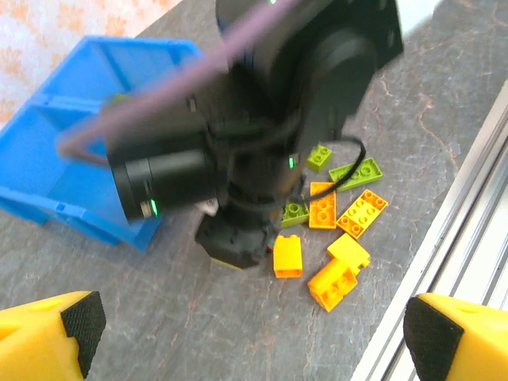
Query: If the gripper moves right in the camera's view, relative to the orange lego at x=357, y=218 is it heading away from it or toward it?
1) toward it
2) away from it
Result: 1
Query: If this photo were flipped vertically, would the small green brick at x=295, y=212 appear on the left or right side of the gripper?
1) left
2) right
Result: 2
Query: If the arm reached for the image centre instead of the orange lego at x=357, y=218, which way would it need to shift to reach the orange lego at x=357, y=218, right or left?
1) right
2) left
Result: 1
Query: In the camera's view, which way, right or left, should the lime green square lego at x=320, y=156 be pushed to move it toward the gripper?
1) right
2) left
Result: 2
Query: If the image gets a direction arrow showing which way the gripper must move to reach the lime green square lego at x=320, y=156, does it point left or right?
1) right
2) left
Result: 1
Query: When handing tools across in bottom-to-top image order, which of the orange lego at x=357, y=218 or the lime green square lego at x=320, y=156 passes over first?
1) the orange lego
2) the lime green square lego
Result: 1
